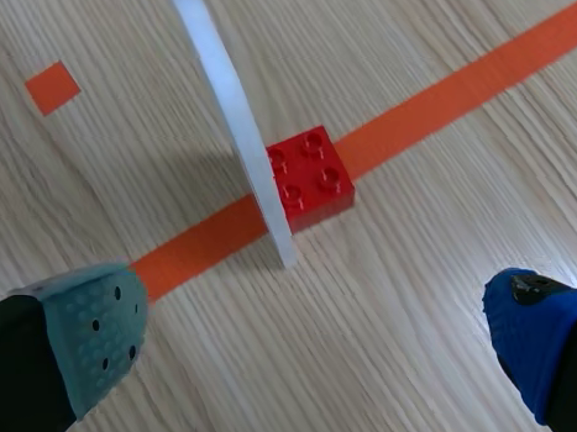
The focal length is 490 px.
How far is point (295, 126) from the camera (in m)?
0.216
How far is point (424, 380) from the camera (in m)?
0.197
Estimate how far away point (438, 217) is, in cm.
20.9
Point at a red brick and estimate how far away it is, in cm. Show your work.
Location: (309, 177)
Opposite edges: (293, 137), (326, 217)
Size in pixels = sqrt((326 - 293)**2 + (217 - 137)**2) = 87 px
Real size ~ 3.4 cm
Depth = focal length * real size / size in pixels = 490 * 3.4 / 87 = 19.1 cm
